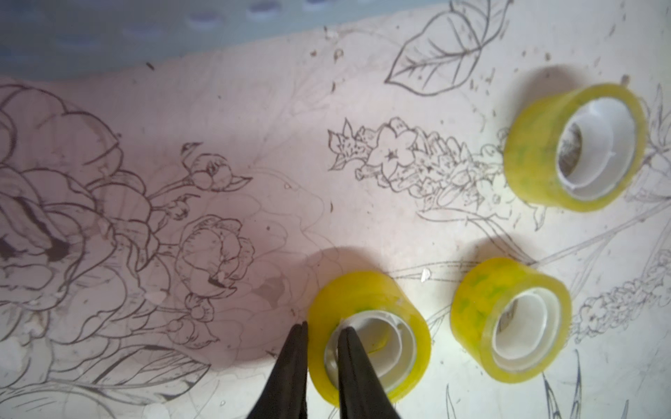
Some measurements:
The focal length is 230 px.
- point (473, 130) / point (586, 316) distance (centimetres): 11.9
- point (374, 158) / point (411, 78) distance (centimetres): 3.1
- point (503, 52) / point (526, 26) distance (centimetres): 1.3
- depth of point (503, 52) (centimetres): 9.3
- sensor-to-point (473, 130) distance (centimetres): 9.7
